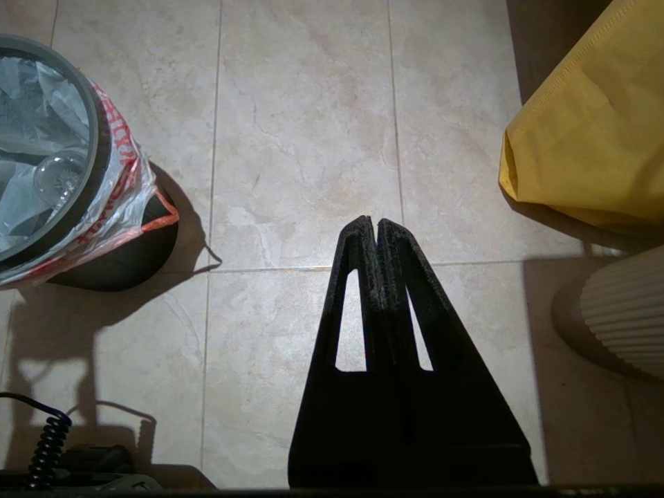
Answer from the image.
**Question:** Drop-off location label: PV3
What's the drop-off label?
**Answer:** The drop-off label is PV3.

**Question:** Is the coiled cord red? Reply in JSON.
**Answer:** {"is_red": false, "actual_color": "black"}

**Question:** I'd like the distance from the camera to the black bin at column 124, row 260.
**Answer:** 24.0 in

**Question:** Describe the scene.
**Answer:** A black gripper points out over a beige tiled floor. A dark bin with a plastic liner stands on the left, and a yellow bag and a ribbed white object are on the right. Part of a coiled black cord shows at the lower left.

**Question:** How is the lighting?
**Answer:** Dim and uneven, with strong shadows

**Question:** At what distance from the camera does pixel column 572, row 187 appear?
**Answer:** 22.6 in

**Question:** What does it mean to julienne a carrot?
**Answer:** Cut it into thin matchsticks

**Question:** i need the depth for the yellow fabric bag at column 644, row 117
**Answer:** 18.0 in

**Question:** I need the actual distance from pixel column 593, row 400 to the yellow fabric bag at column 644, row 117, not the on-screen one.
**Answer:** 15.8 in

